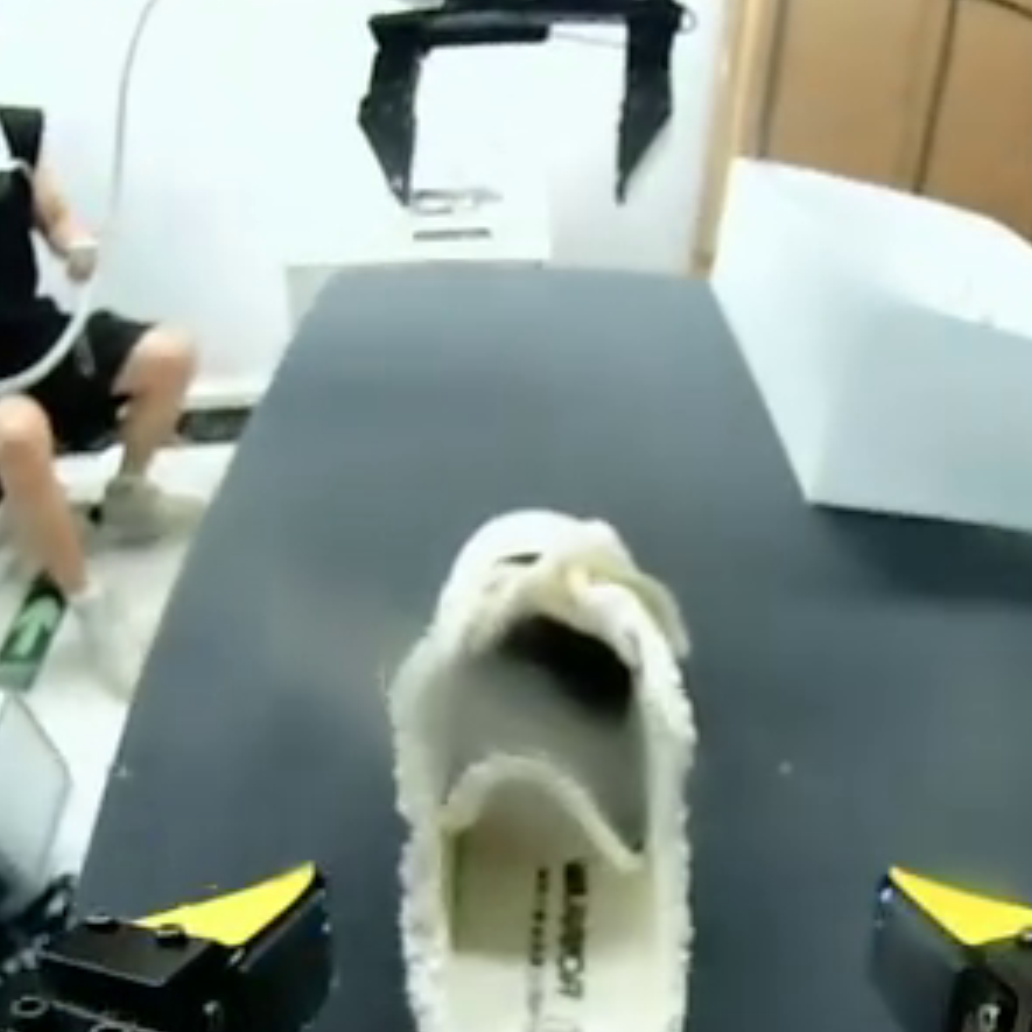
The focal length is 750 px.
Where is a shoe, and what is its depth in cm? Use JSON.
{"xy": [543, 848], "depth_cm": 24.7}
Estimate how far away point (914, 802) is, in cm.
30.0
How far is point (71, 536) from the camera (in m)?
1.03
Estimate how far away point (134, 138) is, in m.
1.12
